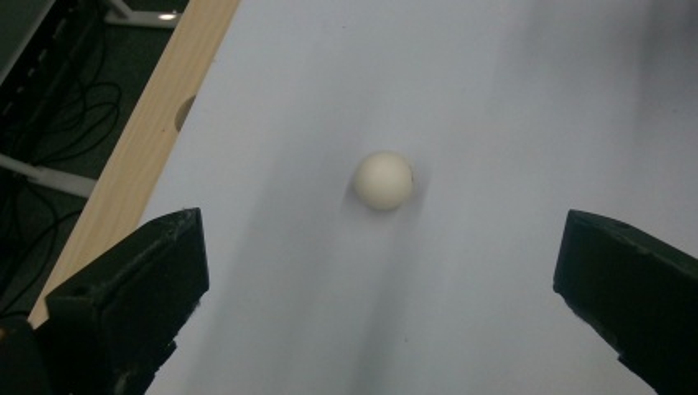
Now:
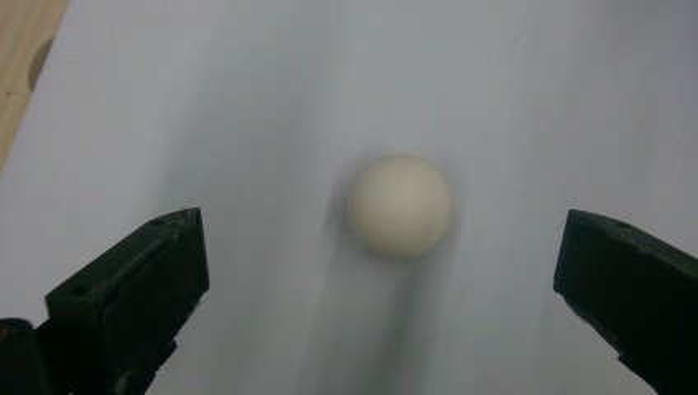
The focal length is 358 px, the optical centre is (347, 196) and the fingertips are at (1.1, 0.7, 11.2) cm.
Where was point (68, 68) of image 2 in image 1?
[202, 114]
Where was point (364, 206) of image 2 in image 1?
[360, 183]
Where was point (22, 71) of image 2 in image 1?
[172, 117]
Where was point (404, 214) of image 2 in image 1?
[376, 186]
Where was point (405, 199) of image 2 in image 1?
[379, 177]
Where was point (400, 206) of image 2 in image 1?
[375, 181]
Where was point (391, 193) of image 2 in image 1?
[371, 174]
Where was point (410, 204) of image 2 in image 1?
[382, 180]
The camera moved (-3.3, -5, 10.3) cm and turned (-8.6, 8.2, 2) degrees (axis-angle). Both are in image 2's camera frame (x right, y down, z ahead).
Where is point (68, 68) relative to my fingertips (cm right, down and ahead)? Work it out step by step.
In image 1: (202, 114)
Lens distortion: small
Corrected for the turn = (202, 114) rotated by (8.6, -8.2, -2) degrees = (125, 53)
Disparity in x = 125 - 68 = 57 px
Pixels from centre = 125 - 347 = -222 px
Depth = (focal length * move right - pixels from centre * move ahead) / disparity = (358 * (-3.3) - (-222) * 10.3) / 57 = (-1181.4 - (-2286.6)) / 57 = 1105.2 / 57 = 19.4 cm
Right of the camera: about -15.3 cm
Down from the camera: about -7.1 cm
Offset = (right, down, depth) - fingertips = (-15.3, -7.1, 19.4) - (1.1, 0.7, 11.2) = (-16.4, -7.8, 8.2) cm
If I closed now, would that point be between the fingertips? no
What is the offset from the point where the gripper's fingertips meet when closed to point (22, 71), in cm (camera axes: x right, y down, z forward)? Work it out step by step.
In image 1: (172, 117)
Lens distortion: small
Corrected for the turn = (172, 117) rotated by (8.6, -8.2, -2) degrees = (88, 56)
Disparity in x = 88 - 22 = 66 px
Pixels from centre = 88 - 347 = -259 px
Depth = (focal length * move right - pixels from centre * move ahead) / disparity = (358 * (-3.3) - (-259) * 10.3) / 66 = (-1181.4 - (-2667.7)) / 66 = 1486.3 / 66 = 22.5 cm
Right of the camera: about -20.6 cm
Down from the camera: about -8.0 cm
Offset = (right, down, depth) - fingertips = (-20.6, -8.0, 22.5) - (1.1, 0.7, 11.2) = (-21.7, -8.7, 11.3) cm
If I closed now, would that point be between the fingertips? no
